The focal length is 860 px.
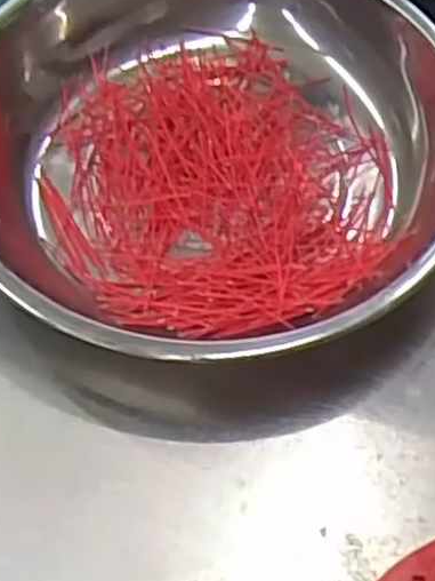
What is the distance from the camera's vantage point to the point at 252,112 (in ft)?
1.146

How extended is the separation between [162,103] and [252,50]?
54 millimetres

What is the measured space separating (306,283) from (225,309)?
0.099 ft

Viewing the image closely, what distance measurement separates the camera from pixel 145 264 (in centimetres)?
31.5

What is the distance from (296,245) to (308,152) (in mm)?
47

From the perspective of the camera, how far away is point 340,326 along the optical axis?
0.269 meters

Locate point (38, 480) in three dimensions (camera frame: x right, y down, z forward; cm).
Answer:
(-5.6, 6.0, 28.1)

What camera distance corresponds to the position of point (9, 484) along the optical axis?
28.1 centimetres

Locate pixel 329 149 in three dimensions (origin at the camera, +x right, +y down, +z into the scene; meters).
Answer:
(0.045, -0.057, 0.345)

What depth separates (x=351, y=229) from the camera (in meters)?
0.324

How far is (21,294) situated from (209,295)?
6.5 centimetres

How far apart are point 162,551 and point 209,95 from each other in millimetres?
179

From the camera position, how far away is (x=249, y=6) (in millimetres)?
349

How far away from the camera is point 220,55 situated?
0.370 meters

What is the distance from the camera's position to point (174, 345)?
264mm

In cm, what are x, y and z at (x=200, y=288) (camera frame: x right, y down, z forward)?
(-0.5, -0.1, 30.6)

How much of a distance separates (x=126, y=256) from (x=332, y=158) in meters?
0.092

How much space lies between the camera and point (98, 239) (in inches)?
12.77
